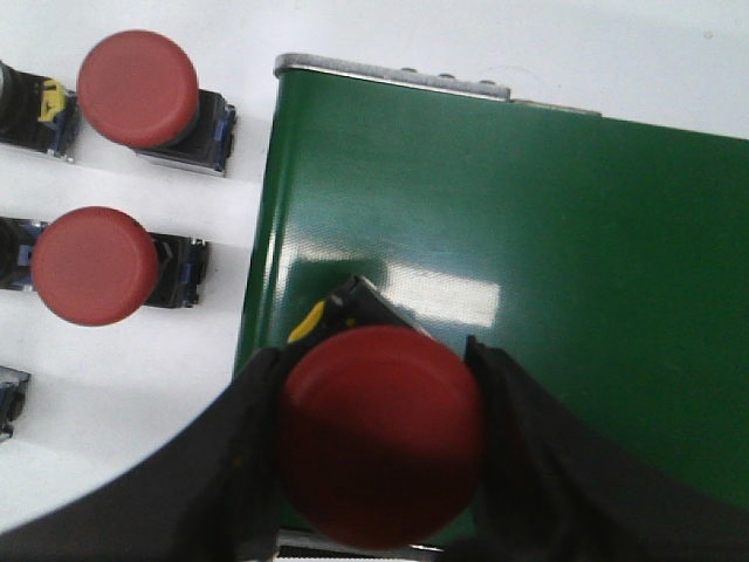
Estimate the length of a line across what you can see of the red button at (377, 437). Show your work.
Physical size ~ 3.7 cm
Edges: (277, 437), (482, 437)
Size in pixels = 482 - 277 = 205 px
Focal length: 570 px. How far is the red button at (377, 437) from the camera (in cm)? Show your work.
Distance from the camera = focal length * physical size / size in pixels = 570 * 3.7 / 205 = 10.3 cm
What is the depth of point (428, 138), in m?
0.194
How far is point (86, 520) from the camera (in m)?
0.062
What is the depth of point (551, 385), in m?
0.192
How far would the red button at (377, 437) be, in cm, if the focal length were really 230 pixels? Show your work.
Distance from the camera = focal length * physical size / size in pixels = 230 * 3.7 / 205 = 4.2 cm
